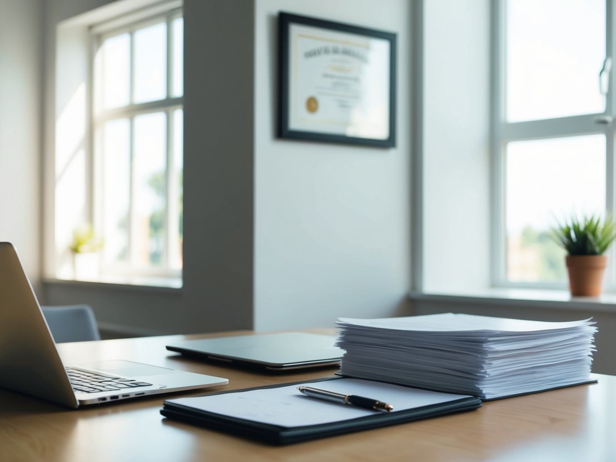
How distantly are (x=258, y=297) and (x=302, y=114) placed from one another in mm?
738

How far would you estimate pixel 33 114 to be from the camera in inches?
170

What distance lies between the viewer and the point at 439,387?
92 cm

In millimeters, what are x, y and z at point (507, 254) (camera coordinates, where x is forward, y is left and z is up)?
(3529, -941, -111)

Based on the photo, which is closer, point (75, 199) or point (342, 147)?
point (342, 147)

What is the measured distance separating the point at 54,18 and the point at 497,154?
2.63 metres

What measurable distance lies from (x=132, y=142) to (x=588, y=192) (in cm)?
250

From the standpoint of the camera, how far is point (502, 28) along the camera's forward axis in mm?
3560

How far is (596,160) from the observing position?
3.16 meters

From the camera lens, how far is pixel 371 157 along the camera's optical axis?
319 cm

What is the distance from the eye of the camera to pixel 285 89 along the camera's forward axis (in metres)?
2.90

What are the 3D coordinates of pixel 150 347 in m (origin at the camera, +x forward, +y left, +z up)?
(1.43, 0.30, -0.22)

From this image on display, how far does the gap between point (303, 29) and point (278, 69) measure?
0.20 meters

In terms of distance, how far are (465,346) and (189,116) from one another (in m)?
2.47

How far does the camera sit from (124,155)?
440cm

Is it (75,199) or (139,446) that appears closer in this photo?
(139,446)

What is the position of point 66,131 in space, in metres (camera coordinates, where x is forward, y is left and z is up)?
(4.34, 1.39, 0.57)

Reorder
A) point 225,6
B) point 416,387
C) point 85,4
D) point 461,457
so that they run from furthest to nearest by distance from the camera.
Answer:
point 85,4 → point 225,6 → point 416,387 → point 461,457

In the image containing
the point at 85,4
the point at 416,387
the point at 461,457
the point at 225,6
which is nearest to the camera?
the point at 461,457

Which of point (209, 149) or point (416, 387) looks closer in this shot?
point (416, 387)

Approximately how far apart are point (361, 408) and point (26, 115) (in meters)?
3.97

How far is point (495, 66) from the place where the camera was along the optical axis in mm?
3564

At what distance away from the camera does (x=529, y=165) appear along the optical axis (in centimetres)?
343
